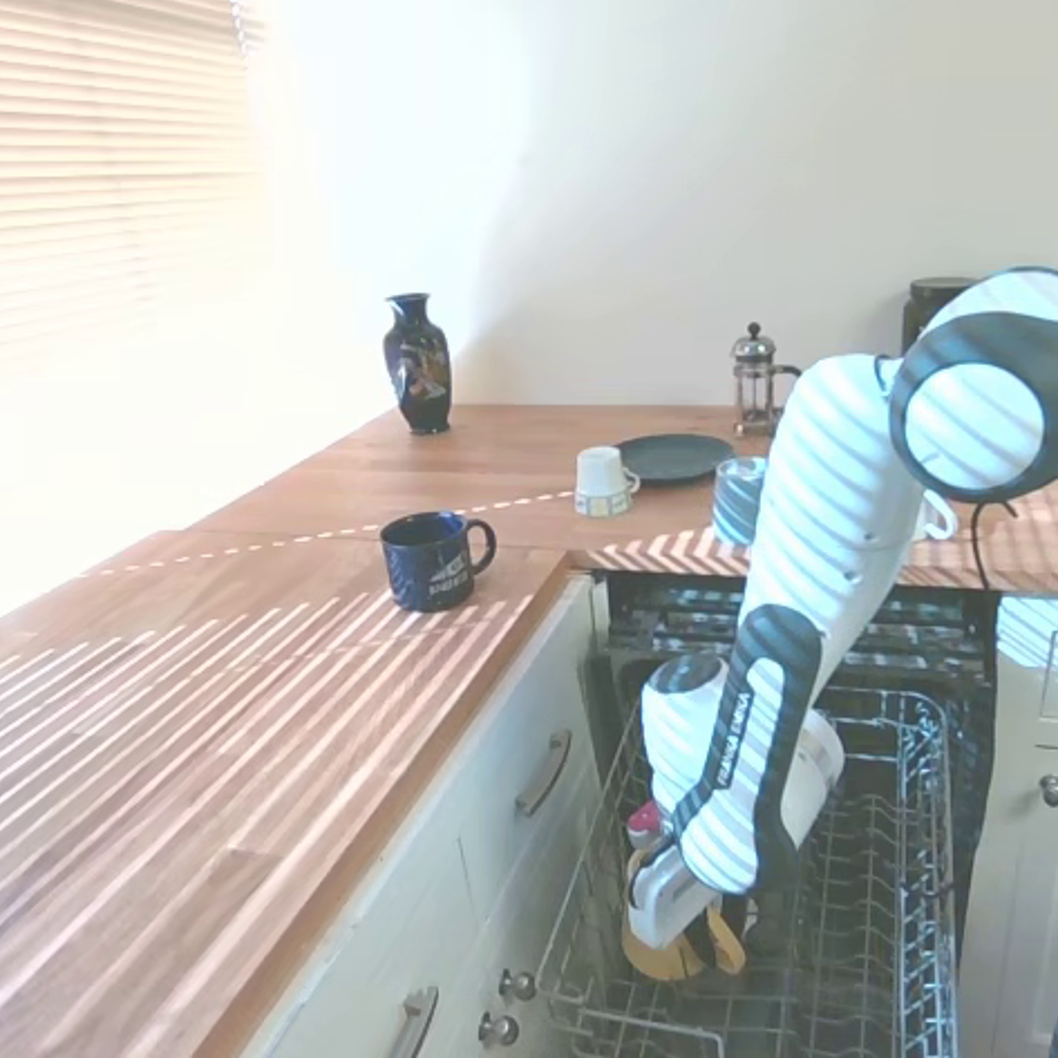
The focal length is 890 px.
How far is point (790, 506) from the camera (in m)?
0.637
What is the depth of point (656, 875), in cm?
80.8
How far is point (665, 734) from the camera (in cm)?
77.3
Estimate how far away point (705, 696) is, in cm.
76.0
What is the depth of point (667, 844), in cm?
81.9
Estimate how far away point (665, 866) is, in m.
0.816
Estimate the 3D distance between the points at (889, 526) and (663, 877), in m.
0.397
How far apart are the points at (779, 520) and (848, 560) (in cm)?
5.9
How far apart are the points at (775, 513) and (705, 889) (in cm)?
40.9
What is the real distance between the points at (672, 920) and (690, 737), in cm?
19.1
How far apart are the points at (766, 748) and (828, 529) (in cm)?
17.0
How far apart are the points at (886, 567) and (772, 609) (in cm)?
8.6
